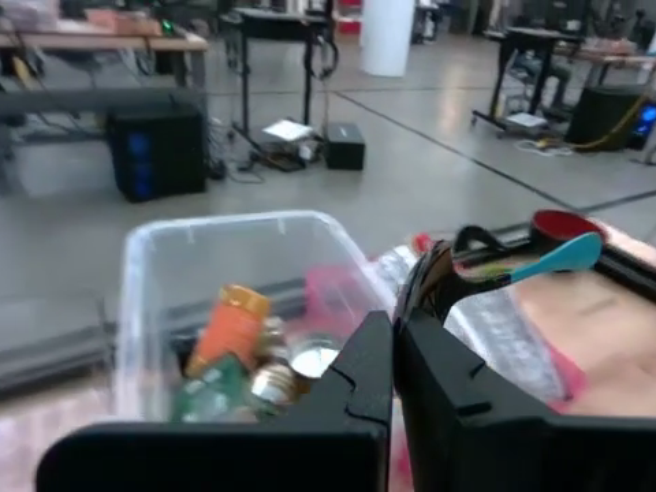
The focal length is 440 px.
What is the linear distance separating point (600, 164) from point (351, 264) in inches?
163.66

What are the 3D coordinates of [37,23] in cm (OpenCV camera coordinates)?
(-144.0, -110.2, 224.9)

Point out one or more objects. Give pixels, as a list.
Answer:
- teal spoon [573, 254]

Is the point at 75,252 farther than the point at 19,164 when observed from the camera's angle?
No

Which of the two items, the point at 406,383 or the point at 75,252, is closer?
the point at 406,383

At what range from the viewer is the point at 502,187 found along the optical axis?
3148 mm

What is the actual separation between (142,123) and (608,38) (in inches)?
179.59

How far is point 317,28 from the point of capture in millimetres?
3050

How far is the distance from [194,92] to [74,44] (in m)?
0.63

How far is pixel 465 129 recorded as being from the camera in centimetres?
431.6

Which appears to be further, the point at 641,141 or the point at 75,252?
the point at 641,141

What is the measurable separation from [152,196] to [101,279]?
0.81 meters

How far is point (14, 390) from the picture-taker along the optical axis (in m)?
0.41

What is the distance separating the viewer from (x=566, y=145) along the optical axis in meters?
4.10

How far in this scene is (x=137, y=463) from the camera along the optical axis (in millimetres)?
37

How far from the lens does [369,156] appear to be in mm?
3518

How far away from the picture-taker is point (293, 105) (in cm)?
424.7

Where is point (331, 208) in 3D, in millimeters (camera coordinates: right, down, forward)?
(23, -226, 2690)
